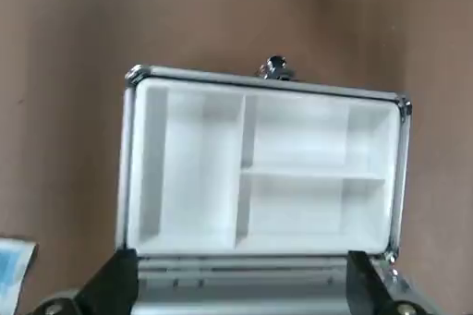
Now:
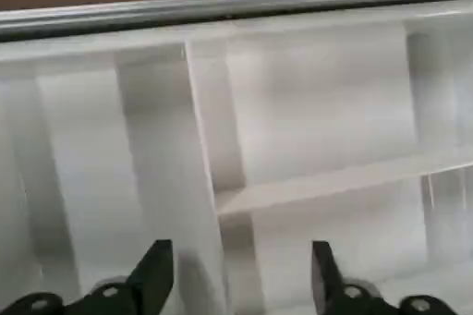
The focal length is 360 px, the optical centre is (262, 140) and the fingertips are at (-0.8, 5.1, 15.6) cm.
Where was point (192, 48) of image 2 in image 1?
[245, 98]
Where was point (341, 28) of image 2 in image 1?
[318, 101]
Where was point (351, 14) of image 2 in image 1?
[324, 97]
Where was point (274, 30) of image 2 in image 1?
[285, 96]
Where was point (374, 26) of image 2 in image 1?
[334, 104]
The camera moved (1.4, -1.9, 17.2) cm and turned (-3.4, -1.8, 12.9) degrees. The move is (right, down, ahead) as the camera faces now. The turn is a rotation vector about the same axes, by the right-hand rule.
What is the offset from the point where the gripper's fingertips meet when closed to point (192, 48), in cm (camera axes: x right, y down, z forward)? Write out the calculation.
Same point in image 1: (245, 98)
Lens distortion: small
Corrected for the turn = (245, 98) rotated by (3.4, 1.8, -12.9) degrees = (245, 80)
Disparity in x = 245 - 192 = 53 px
Pixels from centre = 245 - 262 = -17 px
Depth = (focal length * move right - pixels from centre * move ahead) / disparity = (360 * 1.4 - (-17) * 17.2) / 53 = (504 - (-292.4)) / 53 = 796.4 / 53 = 15.0 cm
Right of the camera = (x - centre x) * depth / focal length = (192 - 262) * 15.0 / 360 = -2.9 cm
Down from the camera = (y - centre y) * depth / focal length = (48 - 140) * 15.0 / 360 = -3.8 cm
From the fingertips = (right, down, depth) - fingertips = (-2.9, -3.8, 15.0) - (-0.8, 5.1, 15.6) = (-2.1, -8.9, -0.6) cm
Between the fingers? no
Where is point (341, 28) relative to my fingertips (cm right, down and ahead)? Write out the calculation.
Same point in image 1: (318, 101)
Lens distortion: small
Corrected for the turn = (318, 101) rotated by (3.4, 1.8, -12.9) degrees = (317, 66)
Disparity in y = 66 - 28 = 38 px
Pixels from centre = 66 - 140 = -74 px
Depth = (focal length * move down - pixels from centre * move ahead) / disparity = (360 * (-1.9) - (-74) * 17.2) / 38 = (-684 - (-1272.8)) / 38 = 588.8 / 38 = 15.5 cm
Right of the camera = (x - centre x) * depth / focal length = (341 - 262) * 15.5 / 360 = 3.4 cm
Down from the camera = (y - centre y) * depth / focal length = (28 - 140) * 15.5 / 360 = -4.8 cm
From the fingertips = (right, down, depth) - fingertips = (3.4, -4.8, 15.5) - (-0.8, 5.1, 15.6) = (4.2, -9.9, -0.1) cm
Between the fingers? no
